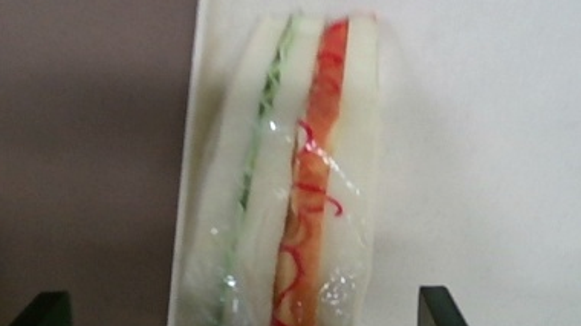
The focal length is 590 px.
Can the camera see the sandwich right now?
=> Yep
